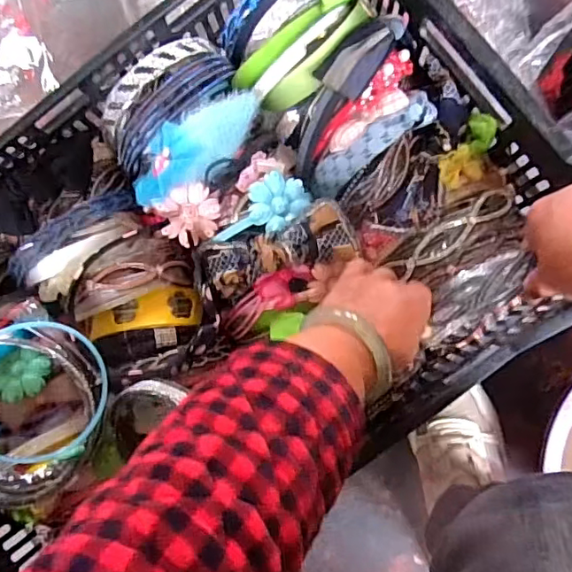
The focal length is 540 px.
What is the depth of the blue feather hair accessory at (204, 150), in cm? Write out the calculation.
Edge pixels: (136, 178), (256, 118)
True size ≈ 11.7 cm
Apparent size = sqrt((256 - 136)^2 + (178 - 118)^2) = 134 px
Distance from the camera = focal length * true size / apparent size = 540 * 11.7 / 134 = 47.1 cm
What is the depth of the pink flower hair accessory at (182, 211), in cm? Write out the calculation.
Edge pixels: (160, 231), (219, 200)
True size ≈ 5.9 cm
Apparent size = sqrt((219 - 160)^2 + (231 - 200)^2) = 67 px
Distance from the camera = focal length * true size / apparent size = 540 * 5.9 / 67 = 47.6 cm
